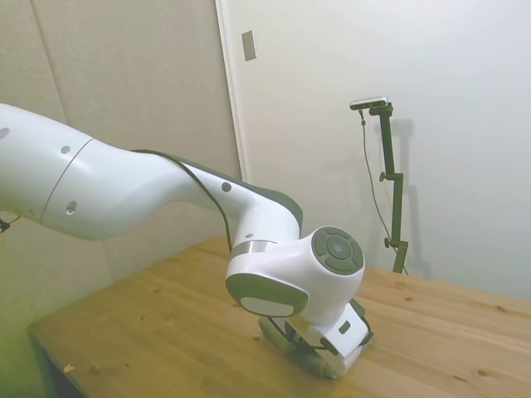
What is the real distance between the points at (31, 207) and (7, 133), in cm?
7.2
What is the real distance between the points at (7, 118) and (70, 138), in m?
0.06
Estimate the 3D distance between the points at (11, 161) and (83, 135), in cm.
7.1
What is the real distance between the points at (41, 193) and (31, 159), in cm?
3.3
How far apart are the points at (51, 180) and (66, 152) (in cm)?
3.1
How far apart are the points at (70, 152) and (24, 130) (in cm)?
4.4
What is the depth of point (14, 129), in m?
0.31
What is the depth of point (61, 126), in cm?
34.3
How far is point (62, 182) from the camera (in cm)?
33.3
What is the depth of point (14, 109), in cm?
32.9
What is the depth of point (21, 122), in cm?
31.8
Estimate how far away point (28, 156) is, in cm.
30.8
